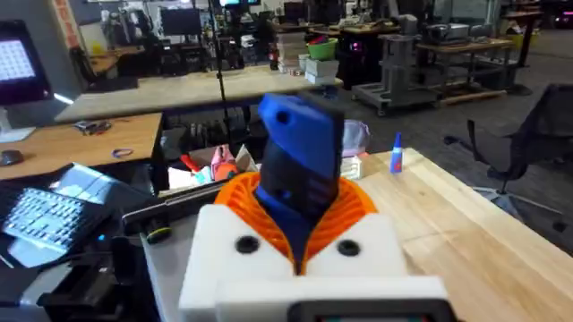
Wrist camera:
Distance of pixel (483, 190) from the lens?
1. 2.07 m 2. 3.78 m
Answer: 1
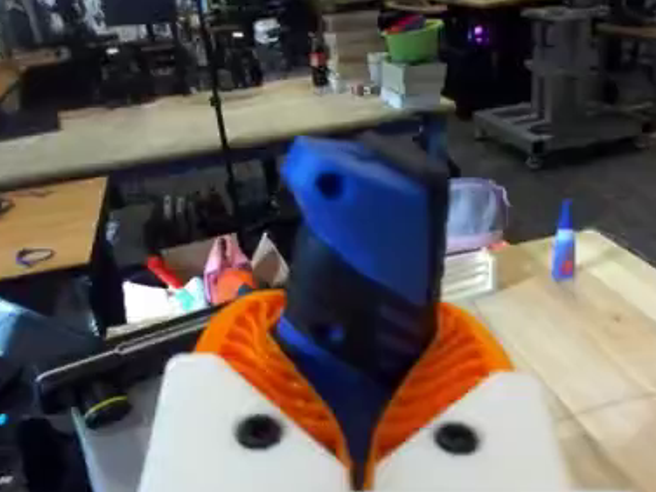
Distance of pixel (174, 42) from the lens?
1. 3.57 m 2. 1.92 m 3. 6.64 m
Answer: 1
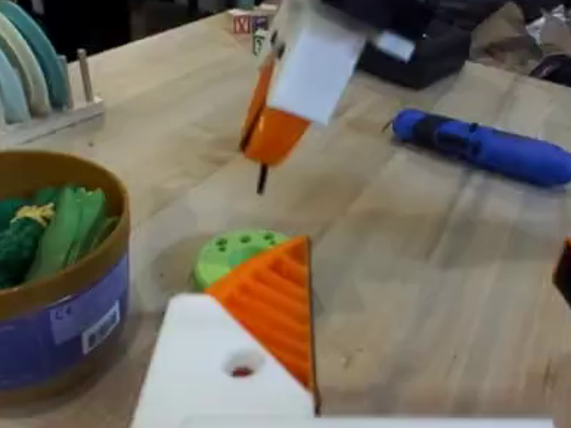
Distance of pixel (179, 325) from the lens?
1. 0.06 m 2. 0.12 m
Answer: 2
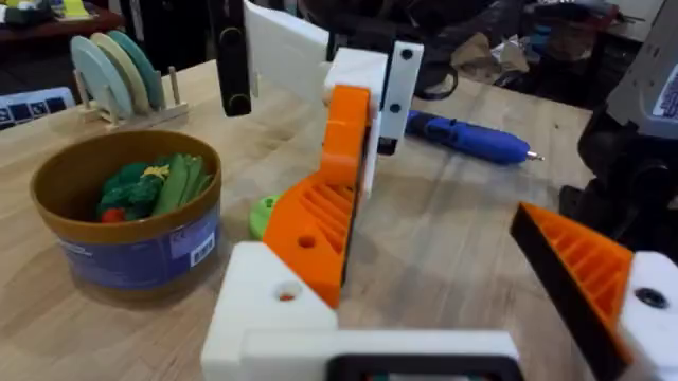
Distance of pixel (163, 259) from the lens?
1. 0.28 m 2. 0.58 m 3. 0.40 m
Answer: 1
